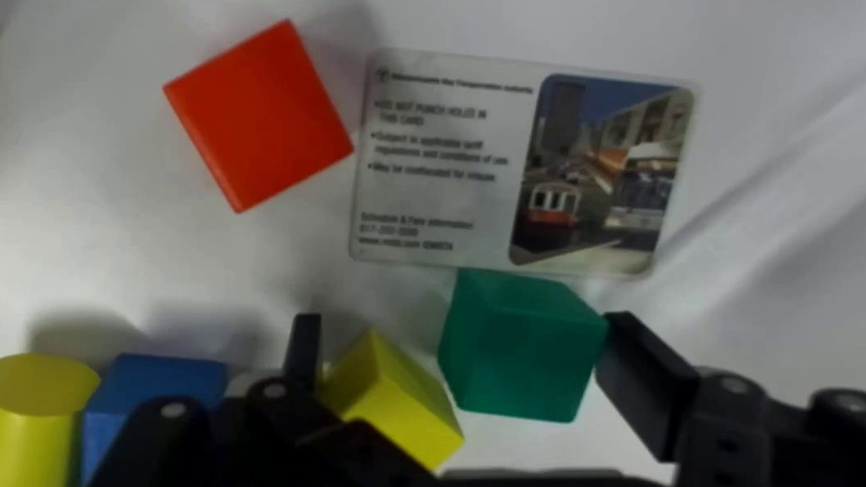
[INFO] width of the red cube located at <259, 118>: 2.8 cm
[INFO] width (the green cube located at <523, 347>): 4.0 cm
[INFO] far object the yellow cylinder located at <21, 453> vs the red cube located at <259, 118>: The yellow cylinder
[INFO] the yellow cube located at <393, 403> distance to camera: 14.3 cm
